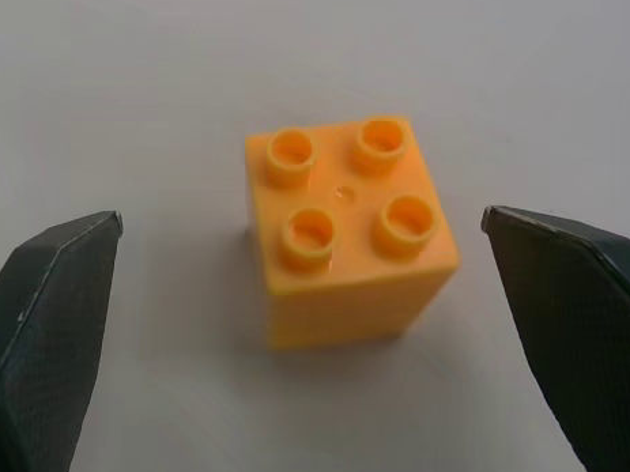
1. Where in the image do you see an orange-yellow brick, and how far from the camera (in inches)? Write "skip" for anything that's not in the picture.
x=346, y=227, 3.4 inches
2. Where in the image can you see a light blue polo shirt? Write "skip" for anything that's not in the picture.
skip
